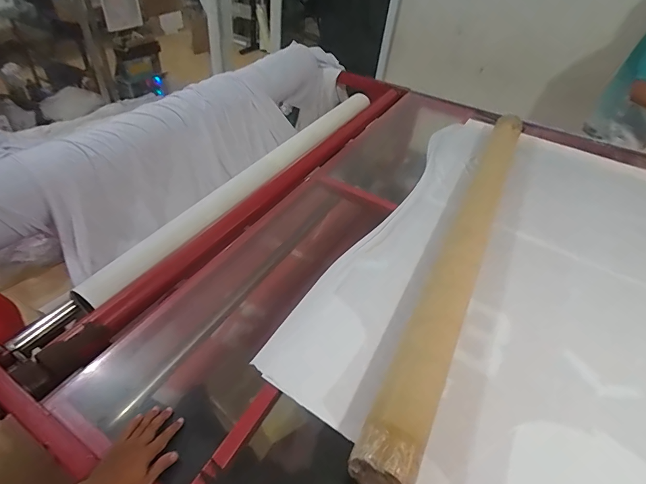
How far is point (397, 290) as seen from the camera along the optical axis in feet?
3.407

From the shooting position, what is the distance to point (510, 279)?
1.071 meters

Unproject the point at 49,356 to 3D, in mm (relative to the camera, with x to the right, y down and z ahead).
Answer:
(-601, 251, 776)

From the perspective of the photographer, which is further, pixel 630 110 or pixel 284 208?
pixel 630 110

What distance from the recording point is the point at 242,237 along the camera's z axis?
42.74 inches

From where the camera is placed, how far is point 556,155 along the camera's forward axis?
1744 mm

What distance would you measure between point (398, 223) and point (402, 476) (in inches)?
29.17

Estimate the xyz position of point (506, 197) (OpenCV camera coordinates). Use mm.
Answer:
(655, -159, 1368)

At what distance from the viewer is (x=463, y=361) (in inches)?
33.55

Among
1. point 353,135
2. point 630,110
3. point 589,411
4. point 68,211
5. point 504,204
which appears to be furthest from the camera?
point 630,110

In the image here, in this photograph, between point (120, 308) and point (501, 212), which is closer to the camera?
point (120, 308)

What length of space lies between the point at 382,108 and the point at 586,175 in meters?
0.942

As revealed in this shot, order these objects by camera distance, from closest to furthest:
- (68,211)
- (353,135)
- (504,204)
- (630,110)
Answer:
(68,211) → (504,204) → (353,135) → (630,110)

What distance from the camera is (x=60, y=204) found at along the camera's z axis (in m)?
1.148

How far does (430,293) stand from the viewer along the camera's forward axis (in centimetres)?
89.8

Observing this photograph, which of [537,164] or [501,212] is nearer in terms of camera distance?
[501,212]

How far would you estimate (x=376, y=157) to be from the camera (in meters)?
1.941

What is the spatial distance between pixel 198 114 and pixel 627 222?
65.77 inches

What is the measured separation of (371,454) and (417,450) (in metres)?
0.088

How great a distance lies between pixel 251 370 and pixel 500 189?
0.977m

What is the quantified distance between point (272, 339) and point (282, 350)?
0.043 metres

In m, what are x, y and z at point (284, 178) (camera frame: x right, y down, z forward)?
(-0.149, -0.239, 1.385)

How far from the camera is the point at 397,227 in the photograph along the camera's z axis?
1.167m
